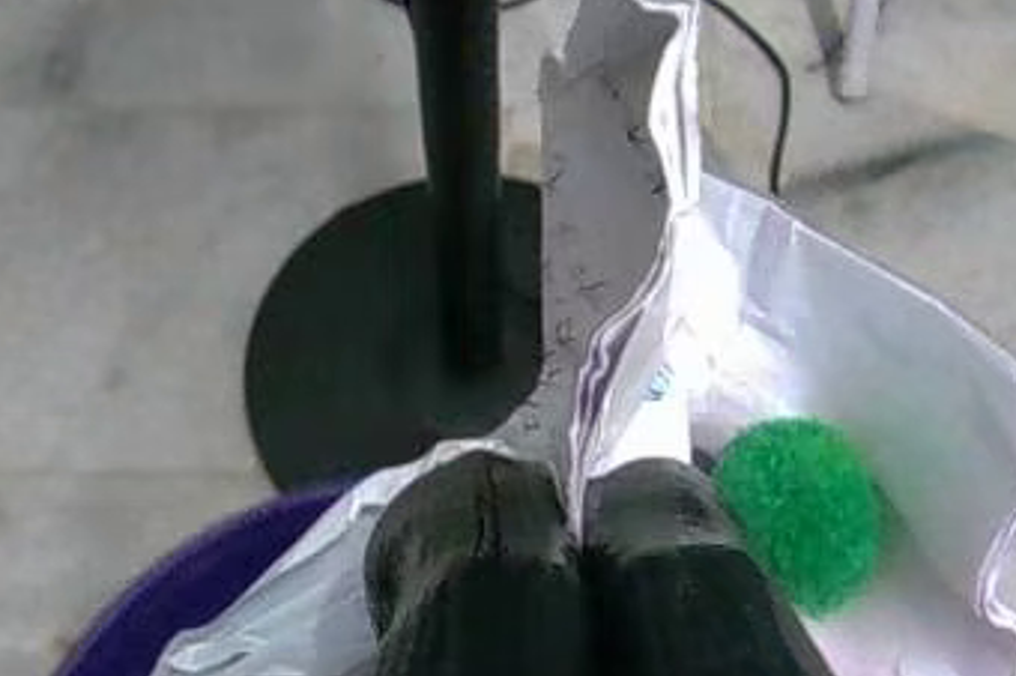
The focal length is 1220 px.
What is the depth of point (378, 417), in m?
0.770
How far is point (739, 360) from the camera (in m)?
0.120
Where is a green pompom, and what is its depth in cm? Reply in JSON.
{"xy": [796, 483], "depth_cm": 11.1}
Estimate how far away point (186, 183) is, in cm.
86.0
